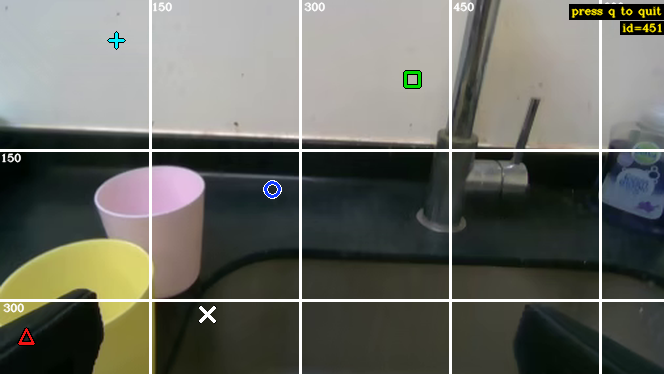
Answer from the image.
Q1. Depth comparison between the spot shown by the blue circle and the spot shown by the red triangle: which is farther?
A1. spot shown by the blue circle

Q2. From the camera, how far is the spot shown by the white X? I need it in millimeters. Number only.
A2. 329

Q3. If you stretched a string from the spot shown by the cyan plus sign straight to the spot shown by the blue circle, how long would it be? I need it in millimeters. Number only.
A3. 232

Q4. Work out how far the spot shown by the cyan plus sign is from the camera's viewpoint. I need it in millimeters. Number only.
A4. 443

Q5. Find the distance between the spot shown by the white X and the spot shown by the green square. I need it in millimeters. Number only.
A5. 315

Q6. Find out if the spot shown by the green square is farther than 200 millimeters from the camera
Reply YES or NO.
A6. YES.

